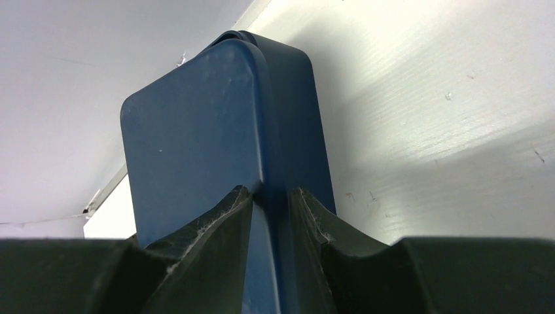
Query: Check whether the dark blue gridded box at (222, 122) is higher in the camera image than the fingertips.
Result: yes
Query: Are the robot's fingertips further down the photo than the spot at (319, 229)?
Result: no
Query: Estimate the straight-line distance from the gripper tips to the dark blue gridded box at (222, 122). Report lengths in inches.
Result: 2.0 in
